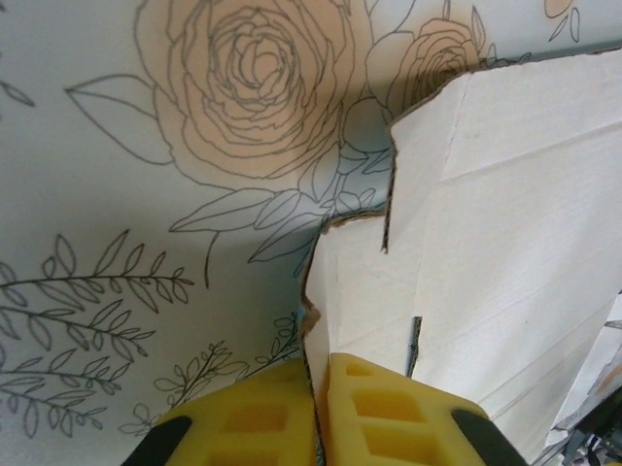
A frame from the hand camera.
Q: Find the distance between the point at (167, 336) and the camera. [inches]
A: About 2.9 in
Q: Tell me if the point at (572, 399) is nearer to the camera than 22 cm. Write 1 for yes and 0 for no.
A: 0
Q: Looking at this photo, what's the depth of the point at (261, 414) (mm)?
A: About 71 mm
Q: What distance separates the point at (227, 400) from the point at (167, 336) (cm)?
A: About 1.7 cm
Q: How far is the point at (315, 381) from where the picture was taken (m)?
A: About 0.077 m
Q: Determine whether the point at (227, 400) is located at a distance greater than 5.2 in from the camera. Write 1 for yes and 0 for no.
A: 0
